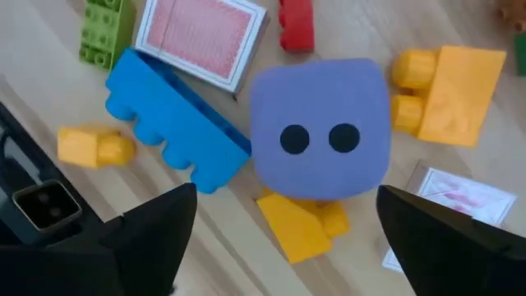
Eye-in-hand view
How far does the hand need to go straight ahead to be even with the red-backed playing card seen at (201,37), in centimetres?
12.9 centimetres

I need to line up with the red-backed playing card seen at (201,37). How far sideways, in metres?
left by 0.059 metres

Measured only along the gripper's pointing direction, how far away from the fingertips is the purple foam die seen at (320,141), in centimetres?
4.7 centimetres

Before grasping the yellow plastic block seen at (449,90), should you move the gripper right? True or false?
true

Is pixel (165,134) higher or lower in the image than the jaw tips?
higher

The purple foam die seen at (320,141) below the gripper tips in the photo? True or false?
false

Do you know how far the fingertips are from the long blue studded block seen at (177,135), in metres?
0.137 metres

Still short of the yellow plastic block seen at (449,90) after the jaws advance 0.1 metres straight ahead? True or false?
false

